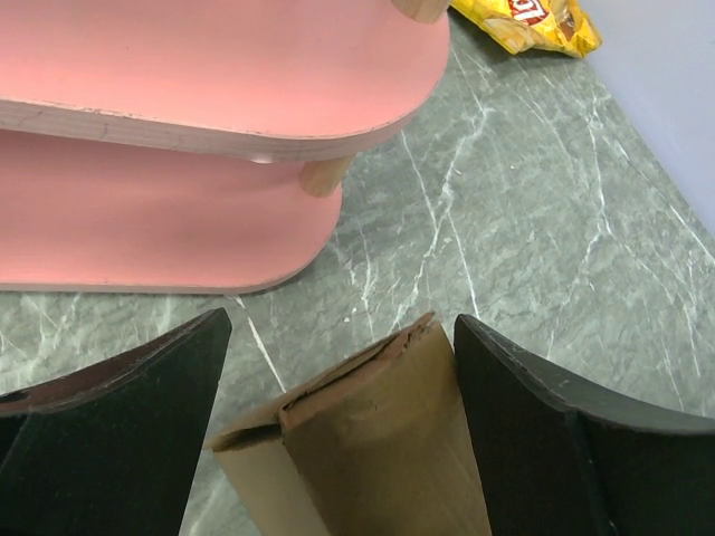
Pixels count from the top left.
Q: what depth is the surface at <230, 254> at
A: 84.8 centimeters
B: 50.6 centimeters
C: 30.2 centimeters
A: C
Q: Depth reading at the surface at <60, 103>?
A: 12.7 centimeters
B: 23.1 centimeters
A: A
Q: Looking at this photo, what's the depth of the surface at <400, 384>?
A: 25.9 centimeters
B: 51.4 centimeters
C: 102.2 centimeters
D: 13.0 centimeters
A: D
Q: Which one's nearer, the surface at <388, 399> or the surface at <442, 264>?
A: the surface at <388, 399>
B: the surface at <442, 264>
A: A
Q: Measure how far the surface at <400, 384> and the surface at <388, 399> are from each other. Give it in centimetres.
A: 0.6 centimeters
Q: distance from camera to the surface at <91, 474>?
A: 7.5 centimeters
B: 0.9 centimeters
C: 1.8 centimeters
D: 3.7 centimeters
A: A
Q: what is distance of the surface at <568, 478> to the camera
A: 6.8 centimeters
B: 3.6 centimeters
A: A
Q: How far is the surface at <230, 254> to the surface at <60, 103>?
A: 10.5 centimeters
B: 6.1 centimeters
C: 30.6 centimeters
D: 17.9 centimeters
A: D
